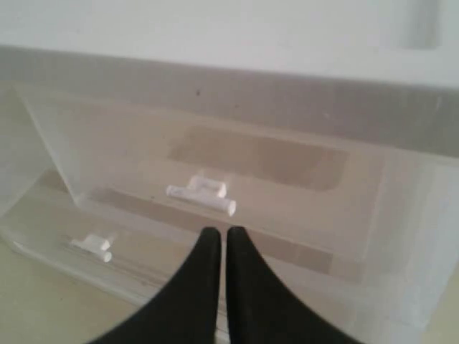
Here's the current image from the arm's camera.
Give the straight-line distance between the white tab handle at <202, 193> and the tool tip.
(1) 11 centimeters
(2) 22 centimeters
(3) 6 centimeters
(4) 3 centimeters
4
